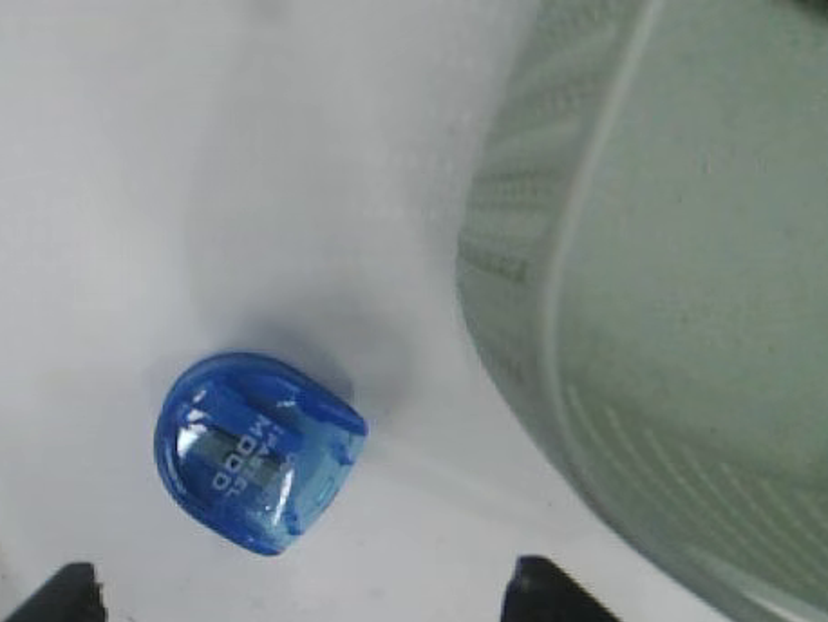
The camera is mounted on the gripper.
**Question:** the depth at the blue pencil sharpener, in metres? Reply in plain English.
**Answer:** The camera is 0.178 m from the blue pencil sharpener.

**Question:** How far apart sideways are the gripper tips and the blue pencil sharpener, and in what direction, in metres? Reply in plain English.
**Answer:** Roughly 0.008 m to the left.

